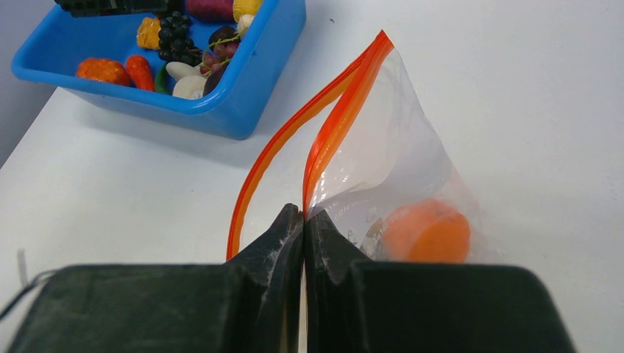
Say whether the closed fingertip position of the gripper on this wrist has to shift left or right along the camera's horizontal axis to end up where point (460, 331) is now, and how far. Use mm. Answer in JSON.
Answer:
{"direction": "right", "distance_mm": 17}

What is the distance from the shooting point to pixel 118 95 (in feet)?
1.21

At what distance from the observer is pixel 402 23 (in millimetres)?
478

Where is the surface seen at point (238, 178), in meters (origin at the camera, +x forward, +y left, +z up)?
(0.436, 0.098, -0.004)

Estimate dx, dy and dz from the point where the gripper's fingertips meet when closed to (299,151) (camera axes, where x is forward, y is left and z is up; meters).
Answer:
(0.280, 0.011, 0.050)

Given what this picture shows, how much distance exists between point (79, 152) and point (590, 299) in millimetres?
713

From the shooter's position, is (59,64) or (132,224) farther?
(59,64)

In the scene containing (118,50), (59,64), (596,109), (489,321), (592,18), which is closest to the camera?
(489,321)

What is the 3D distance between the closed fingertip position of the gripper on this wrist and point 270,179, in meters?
0.28

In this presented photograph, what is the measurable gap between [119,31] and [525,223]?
27.57 inches

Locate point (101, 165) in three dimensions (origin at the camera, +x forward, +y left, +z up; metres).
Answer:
(0.512, 0.339, 0.016)

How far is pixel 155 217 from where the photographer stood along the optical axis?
44.4cm

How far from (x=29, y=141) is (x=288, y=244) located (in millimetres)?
712

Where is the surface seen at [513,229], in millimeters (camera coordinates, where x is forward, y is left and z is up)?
(327, -212, -56)

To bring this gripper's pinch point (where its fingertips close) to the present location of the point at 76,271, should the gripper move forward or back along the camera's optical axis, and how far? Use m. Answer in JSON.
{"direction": "back", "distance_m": 0.116}

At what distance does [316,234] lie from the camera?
0.356ft

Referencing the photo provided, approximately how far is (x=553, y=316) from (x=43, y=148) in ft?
2.42

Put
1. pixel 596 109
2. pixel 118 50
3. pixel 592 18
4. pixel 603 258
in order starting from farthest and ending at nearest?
pixel 118 50
pixel 592 18
pixel 596 109
pixel 603 258

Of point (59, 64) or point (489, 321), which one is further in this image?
point (59, 64)

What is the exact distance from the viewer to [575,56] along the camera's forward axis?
0.39 m

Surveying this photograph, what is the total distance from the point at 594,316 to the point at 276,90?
44.6cm

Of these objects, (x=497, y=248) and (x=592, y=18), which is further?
(x=592, y=18)

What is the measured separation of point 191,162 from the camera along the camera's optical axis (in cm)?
46.7

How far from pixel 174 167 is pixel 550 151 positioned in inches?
19.10

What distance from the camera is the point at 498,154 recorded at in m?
0.36

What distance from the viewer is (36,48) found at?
460 mm

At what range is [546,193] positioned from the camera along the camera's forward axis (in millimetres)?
333
